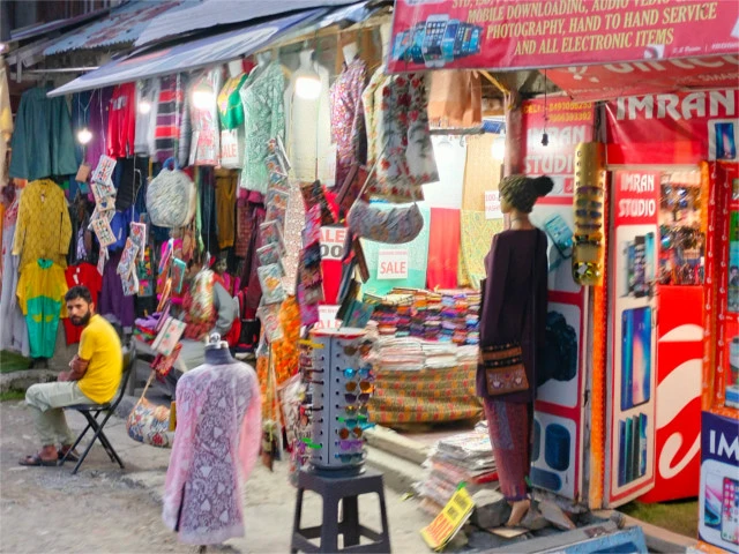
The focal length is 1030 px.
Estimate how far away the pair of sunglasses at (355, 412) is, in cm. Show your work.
Endpoints: (338, 413), (368, 414)
True size ~ 14.9 cm
Size in pixels = sqrt((368 - 338)**2 + (414 - 413)**2) = 30 px
Depth = focal length * true size / size in pixels = 1030 * 14.9 / 30 = 511.6 cm
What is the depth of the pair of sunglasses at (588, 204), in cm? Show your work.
Endpoints: (575, 203), (602, 205)
True size ~ 15.2 cm
Size in pixels = sqrt((602 - 575)**2 + (205 - 203)**2) = 27 px
Depth = focal length * true size / size in pixels = 1030 * 15.2 / 27 = 579.9 cm
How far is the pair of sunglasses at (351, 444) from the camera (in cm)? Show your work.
Endpoints: (334, 445), (364, 445)
True size ~ 14.5 cm
Size in pixels = 364 - 334 = 30 px
Depth = focal length * true size / size in pixels = 1030 * 14.5 / 30 = 497.8 cm
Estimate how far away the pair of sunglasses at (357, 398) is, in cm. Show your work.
Endpoints: (344, 398), (369, 398)
True size ~ 12.2 cm
Size in pixels = 369 - 344 = 25 px
Depth = focal length * true size / size in pixels = 1030 * 12.2 / 25 = 502.6 cm
